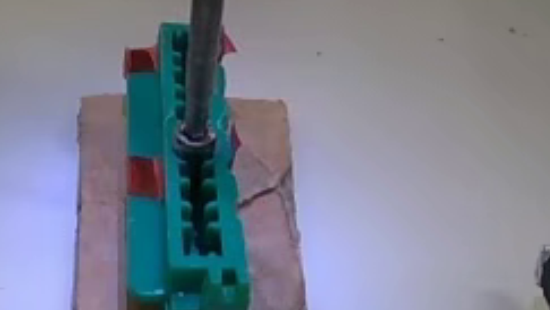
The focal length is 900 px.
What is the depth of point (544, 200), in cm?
12.2
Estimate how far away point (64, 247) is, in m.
0.12
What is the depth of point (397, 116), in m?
0.13
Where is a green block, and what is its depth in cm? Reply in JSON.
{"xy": [188, 274], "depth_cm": 9.7}
